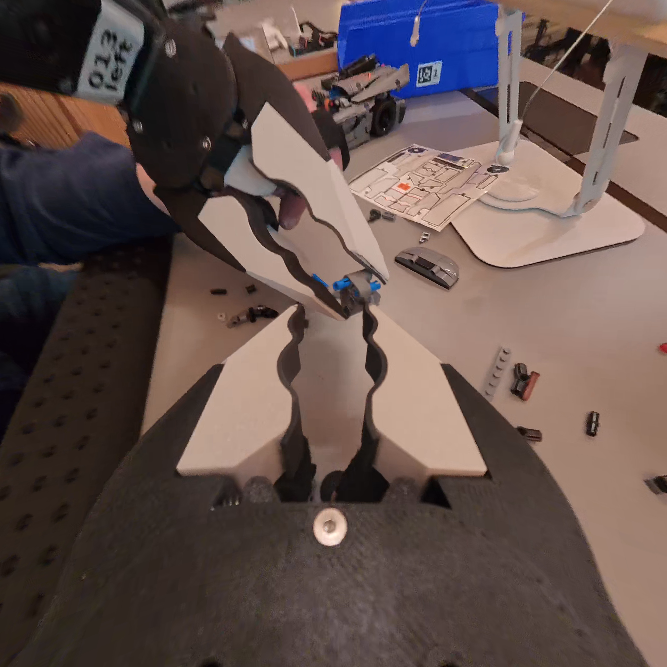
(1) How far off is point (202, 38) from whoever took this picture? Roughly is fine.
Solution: About 13 cm
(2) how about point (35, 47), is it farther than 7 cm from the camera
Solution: Yes
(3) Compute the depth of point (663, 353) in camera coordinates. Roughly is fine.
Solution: About 21 cm
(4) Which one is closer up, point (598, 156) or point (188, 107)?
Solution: Point (188, 107)
